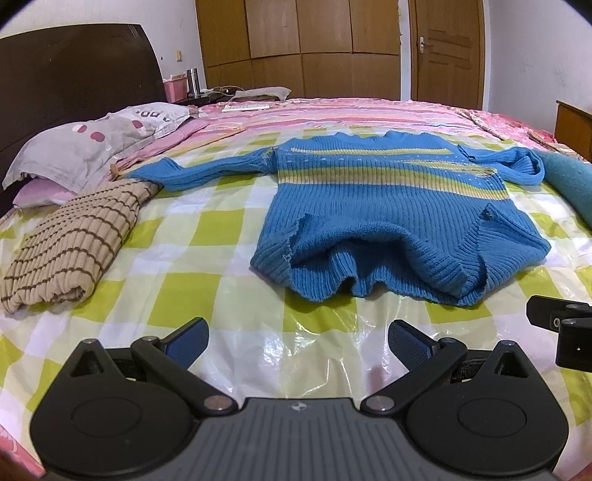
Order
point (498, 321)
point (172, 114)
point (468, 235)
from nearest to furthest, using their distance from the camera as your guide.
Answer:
1. point (498, 321)
2. point (468, 235)
3. point (172, 114)

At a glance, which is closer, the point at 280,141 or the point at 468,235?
the point at 468,235

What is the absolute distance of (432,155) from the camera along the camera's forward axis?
1.337 ft

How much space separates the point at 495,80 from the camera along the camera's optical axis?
1.91 meters

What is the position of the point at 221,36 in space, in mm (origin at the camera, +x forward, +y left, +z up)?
(1682, 638, 1830)

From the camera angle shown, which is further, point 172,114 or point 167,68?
point 167,68

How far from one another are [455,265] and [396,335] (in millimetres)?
97

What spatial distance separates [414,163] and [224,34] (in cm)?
228.0

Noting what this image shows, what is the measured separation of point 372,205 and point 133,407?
10.60 inches

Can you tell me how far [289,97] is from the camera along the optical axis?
203.1cm

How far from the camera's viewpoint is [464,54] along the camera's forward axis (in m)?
1.90

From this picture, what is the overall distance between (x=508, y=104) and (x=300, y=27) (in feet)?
6.98

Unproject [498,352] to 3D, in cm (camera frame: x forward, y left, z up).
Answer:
(7.6, -7.3, -3.5)

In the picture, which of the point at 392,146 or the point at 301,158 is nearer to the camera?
the point at 301,158

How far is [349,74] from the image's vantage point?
73.61 inches

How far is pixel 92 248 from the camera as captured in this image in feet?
0.78

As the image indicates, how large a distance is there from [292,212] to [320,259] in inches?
3.26

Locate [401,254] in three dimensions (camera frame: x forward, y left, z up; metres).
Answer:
(0.204, -0.081, 0.002)

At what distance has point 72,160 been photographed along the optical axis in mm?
395

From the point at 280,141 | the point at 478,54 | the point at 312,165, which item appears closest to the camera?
the point at 312,165

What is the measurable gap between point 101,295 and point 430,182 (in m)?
0.39

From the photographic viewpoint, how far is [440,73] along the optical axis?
2.11 meters

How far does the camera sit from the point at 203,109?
116.1 centimetres
